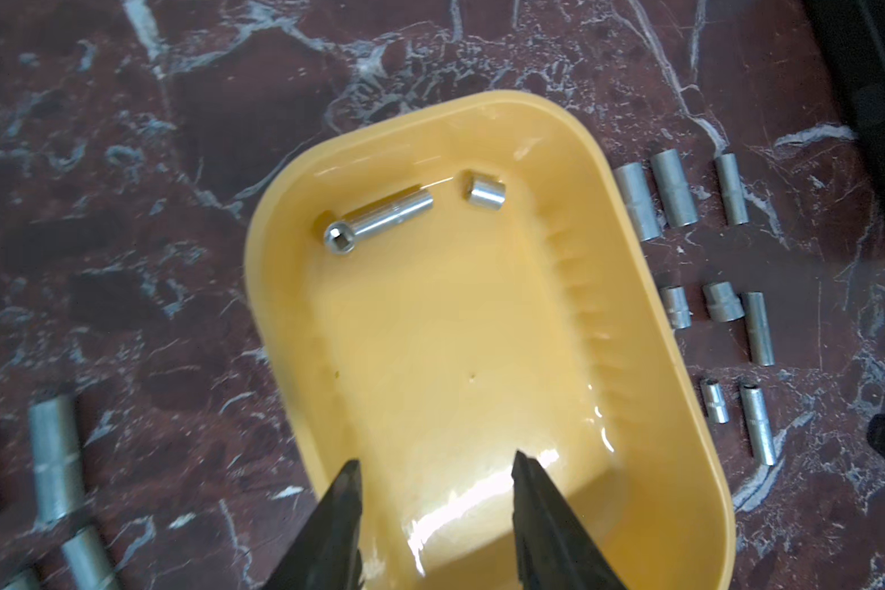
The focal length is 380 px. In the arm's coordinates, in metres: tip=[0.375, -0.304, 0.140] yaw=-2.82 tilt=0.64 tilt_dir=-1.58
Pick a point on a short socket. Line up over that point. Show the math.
Short socket: at (484, 193)
Spot straight below the gripper: (389, 386)
Gap right in the image ≈ 0.051 m
Gap up in the image ≈ 0.100 m
Image right, in the arm's axes = (cos(yaw), sin(yaw)) = (cos(-2.82), sin(-2.82)) = (-0.949, -0.316)
Image up, in the arm's axes = (-sin(yaw), cos(yaw)) = (0.316, -0.949)
Move = gap right × image right + gap up × image up = 0.051 × (-0.949, -0.316) + 0.100 × (0.316, -0.949) = (-0.017, -0.111) m
New position = tip + move = (0.375, -0.304) + (-0.017, -0.111) = (0.358, -0.415) m
Length of the move = √((-0.017)² + (-0.111)²) = 0.112 m
Lined up before the move (within 0.02 m)? 0.112 ≥ 0.02, so no
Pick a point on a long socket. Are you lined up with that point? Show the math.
Long socket: at (379, 221)
Spot straight below the gripper: (389, 386)
Gap right in the image ≈ -0.007 m
Gap up in the image ≈ 0.083 m
Image right, in the arm's axes = (cos(yaw), sin(yaw)) = (cos(-2.82), sin(-2.82)) = (-0.949, -0.316)
Image up, in the arm's axes = (-sin(yaw), cos(yaw)) = (0.316, -0.949)
Move = gap right × image right + gap up × image up = -0.007 × (-0.949, -0.316) + 0.083 × (0.316, -0.949) = (0.033, -0.077) m
New position = tip + move = (0.375, -0.304) + (0.033, -0.077) = (0.408, -0.381) m
Length of the move = √(0.033² + (-0.077)²) = 0.084 m
Lined up (within 0.02 m)? 0.084 ≥ 0.02, so no
